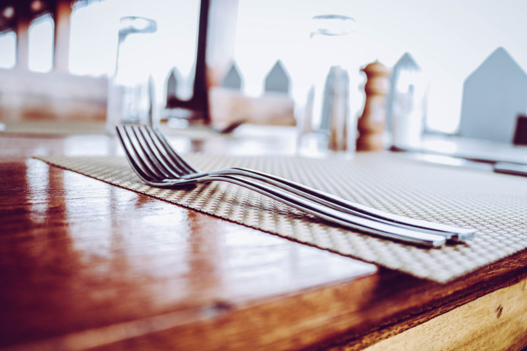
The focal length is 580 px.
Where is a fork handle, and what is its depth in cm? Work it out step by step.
Position in the image: (347, 205)
Opposite edges: (183, 177), (471, 236)
Apparent size = √((471 − 183)² + (236 − 177)²) = 294 px
Physical size ≈ 13.4 cm
Depth = focal length × physical size / apparent size = 580 × 13.4 / 294 = 26.4 cm
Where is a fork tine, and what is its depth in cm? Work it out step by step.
Position in the image: (133, 153)
Opposite edges: (117, 126), (149, 181)
Apparent size = √((149 − 117)² + (181 − 126)²) = 64 px
Physical size ≈ 3.6 cm
Depth = focal length × physical size / apparent size = 580 × 3.6 / 64 = 32.6 cm
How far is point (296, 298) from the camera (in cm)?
21.0
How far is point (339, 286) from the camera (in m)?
0.22
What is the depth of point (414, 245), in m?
0.24
